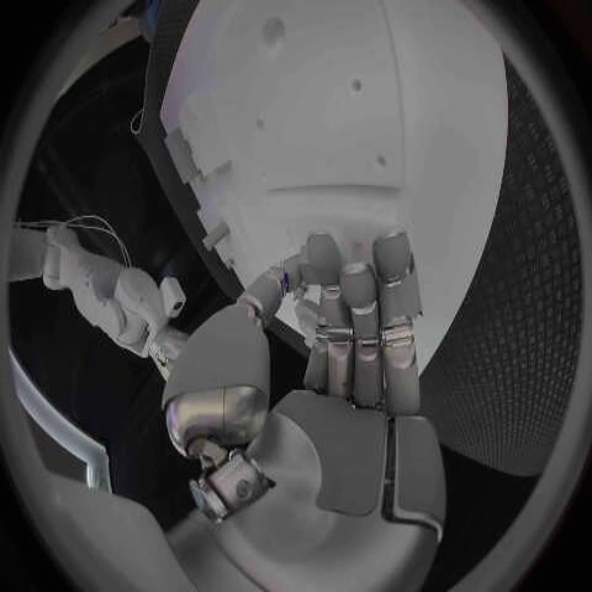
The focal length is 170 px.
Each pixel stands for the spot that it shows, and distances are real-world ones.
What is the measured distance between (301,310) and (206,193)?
0.206 metres

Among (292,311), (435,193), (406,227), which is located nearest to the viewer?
(435,193)

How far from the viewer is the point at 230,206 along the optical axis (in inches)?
7.37

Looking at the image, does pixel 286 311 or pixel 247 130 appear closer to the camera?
pixel 247 130

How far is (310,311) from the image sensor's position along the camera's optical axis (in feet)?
0.692

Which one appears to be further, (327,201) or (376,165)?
(327,201)

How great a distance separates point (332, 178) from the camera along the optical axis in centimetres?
9.1

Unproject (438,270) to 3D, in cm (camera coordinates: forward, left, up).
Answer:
(8.6, -8.8, 1.3)

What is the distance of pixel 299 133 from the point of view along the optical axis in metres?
0.085

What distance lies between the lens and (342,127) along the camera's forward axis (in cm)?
6.9

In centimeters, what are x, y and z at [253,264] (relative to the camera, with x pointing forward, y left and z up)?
(24.8, 6.9, 3.8)

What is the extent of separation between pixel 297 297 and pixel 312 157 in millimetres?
127

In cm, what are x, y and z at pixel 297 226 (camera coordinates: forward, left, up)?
(13.9, 0.1, 4.7)

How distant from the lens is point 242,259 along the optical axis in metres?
0.256

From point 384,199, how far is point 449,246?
4.4 cm

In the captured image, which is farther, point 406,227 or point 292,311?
point 292,311

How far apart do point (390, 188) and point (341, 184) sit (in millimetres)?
31

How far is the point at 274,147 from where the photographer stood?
0.332 feet

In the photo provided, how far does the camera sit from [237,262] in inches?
10.82

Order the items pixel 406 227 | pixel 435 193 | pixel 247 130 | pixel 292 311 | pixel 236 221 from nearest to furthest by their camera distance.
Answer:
1. pixel 435 193
2. pixel 406 227
3. pixel 247 130
4. pixel 236 221
5. pixel 292 311

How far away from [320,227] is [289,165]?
1.65 inches

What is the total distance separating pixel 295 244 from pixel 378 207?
0.274ft

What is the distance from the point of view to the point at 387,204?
8.6cm
